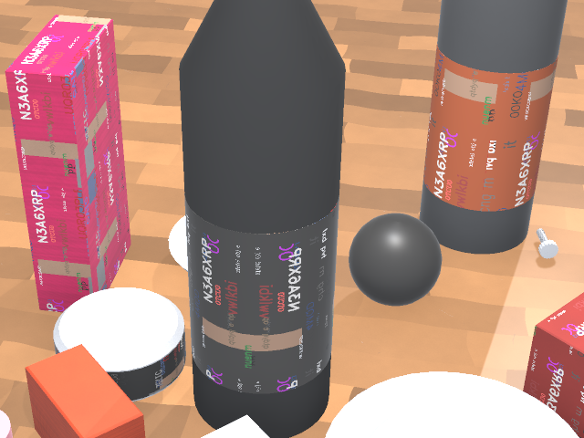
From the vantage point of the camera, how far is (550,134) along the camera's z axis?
983 mm

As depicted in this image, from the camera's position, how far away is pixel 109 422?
58.3 cm

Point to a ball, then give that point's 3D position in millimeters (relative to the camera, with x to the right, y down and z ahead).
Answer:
(395, 259), at (71, 28, 719)

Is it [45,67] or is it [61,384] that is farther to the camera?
[45,67]

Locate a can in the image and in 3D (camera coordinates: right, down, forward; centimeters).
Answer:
(128, 338), at (-10.5, 7.6, 67.1)

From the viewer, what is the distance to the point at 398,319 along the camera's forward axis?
748mm

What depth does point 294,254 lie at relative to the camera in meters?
0.572

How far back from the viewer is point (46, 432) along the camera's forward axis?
630mm

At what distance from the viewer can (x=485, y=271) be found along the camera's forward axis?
799 mm

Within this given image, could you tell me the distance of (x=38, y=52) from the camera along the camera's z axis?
2.191 feet

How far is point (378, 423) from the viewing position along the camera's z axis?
2.119 feet

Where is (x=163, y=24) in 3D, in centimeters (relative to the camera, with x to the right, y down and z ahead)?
(-14.5, -22.0, 118.5)

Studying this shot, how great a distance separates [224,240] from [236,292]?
0.112ft

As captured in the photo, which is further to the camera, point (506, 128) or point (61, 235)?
point (506, 128)

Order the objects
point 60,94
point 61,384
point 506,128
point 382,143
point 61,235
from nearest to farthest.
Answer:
1. point 61,384
2. point 60,94
3. point 61,235
4. point 506,128
5. point 382,143

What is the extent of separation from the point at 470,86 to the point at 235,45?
0.276 metres

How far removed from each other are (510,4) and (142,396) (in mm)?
356

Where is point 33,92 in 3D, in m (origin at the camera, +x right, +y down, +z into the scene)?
(-0.161, -0.079, 0.651)

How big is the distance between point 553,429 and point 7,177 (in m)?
0.508
